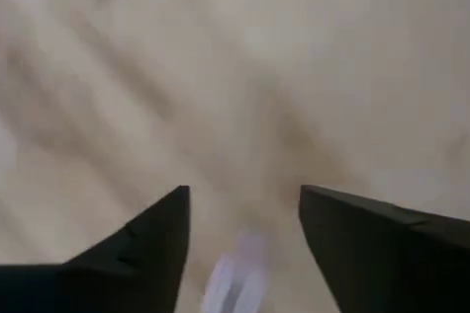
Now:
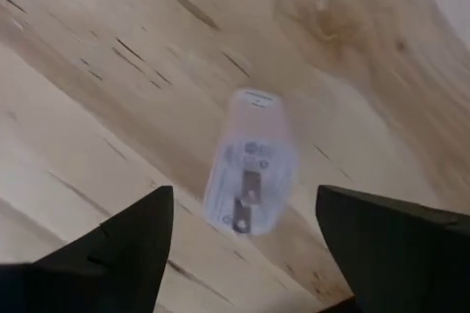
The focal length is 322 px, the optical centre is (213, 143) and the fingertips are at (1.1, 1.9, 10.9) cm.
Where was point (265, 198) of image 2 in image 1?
[245, 305]
